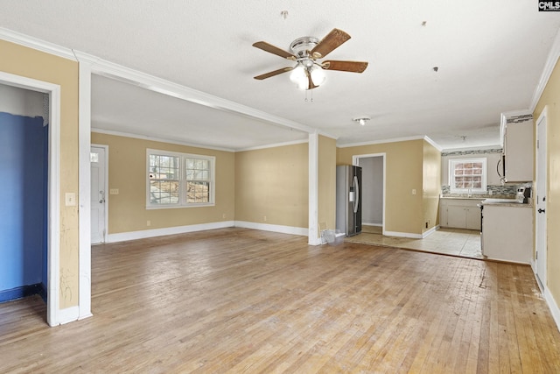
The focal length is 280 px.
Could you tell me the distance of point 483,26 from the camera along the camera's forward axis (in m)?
2.17

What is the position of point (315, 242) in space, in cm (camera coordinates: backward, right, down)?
(-593, 76, 118)

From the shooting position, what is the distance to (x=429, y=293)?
321cm

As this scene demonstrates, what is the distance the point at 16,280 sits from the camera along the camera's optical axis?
3053 millimetres

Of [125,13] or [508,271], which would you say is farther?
[508,271]

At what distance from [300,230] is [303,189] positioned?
109 centimetres

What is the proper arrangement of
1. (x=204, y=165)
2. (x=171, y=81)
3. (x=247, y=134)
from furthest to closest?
(x=204, y=165), (x=247, y=134), (x=171, y=81)

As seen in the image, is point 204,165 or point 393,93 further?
point 204,165

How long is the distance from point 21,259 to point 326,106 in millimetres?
4335

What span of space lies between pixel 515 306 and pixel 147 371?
3.47 meters

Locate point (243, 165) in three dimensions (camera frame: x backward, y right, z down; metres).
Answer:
(-8.72, -1.14, -0.69)

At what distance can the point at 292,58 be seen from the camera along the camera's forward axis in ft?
7.74

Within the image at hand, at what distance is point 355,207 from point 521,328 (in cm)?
476

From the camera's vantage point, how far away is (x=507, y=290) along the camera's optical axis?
11.0 ft

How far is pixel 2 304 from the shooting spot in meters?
2.90

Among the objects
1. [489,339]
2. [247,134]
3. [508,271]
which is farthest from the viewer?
[247,134]

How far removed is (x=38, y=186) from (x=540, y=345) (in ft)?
16.6

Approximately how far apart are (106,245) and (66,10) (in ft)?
16.3

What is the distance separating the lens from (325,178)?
20.5ft

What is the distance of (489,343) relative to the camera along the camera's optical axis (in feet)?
7.16

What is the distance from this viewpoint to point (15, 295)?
120 inches

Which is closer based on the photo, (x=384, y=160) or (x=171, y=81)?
(x=171, y=81)

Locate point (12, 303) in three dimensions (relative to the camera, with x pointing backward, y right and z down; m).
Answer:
(-2.93, -2.82, 1.23)
